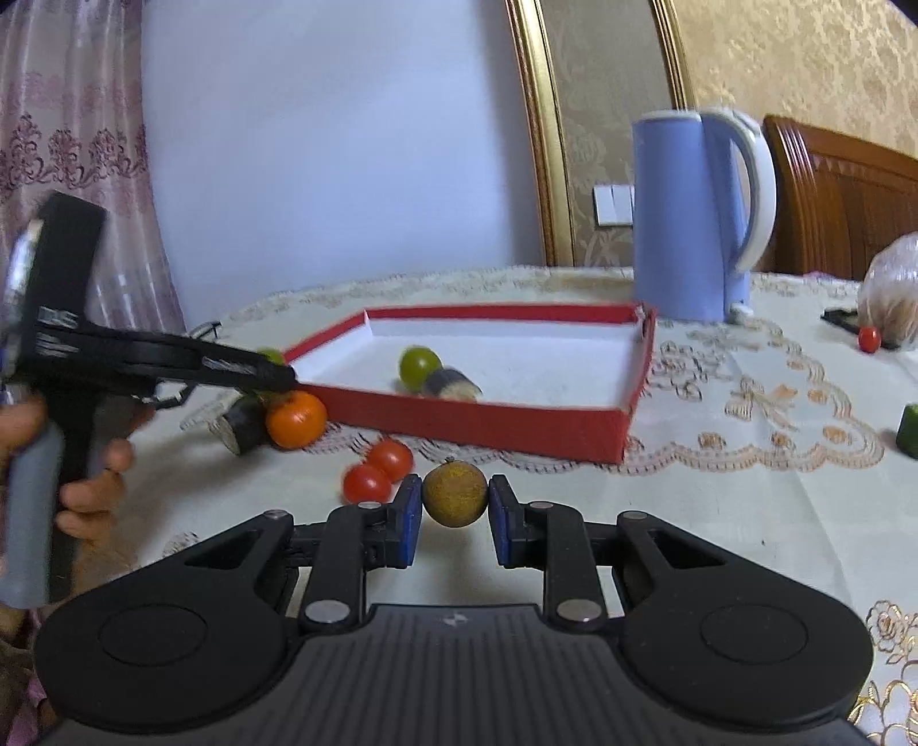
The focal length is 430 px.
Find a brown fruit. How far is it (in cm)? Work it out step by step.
Location: (454, 493)
Endpoints: (454, 460), (454, 527)
Apparent size = 527 − 460 = 67 px
Physical size ≈ 2.1 cm
Distance = focal length × physical size ÷ apparent size = 430 × 2.1 ÷ 67 = 13.5 cm
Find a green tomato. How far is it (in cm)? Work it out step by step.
Location: (419, 361)
Endpoints: (402, 382), (430, 350)
Apparent size = √((430 − 402)² + (382 − 350)²) = 43 px
Physical size ≈ 3.4 cm
Distance = focal length × physical size ÷ apparent size = 430 × 3.4 ÷ 43 = 34.0 cm
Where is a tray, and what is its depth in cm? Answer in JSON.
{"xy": [559, 376], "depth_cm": 33.5}
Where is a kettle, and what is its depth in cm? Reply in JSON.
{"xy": [696, 244], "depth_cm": 38.2}
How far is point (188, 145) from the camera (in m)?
1.043
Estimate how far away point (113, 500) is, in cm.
15.9
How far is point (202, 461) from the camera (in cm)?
29.4
